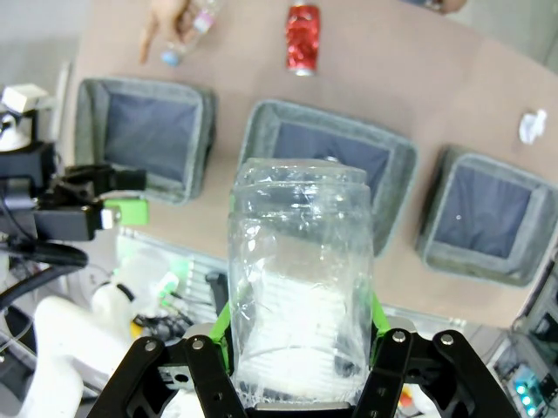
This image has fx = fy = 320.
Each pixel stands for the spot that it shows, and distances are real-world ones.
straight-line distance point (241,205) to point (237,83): 0.513 m
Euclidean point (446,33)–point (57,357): 0.990 m
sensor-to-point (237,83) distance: 0.563 m
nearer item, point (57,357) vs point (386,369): point (386,369)
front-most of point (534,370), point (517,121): point (517,121)
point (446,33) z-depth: 0.469 m
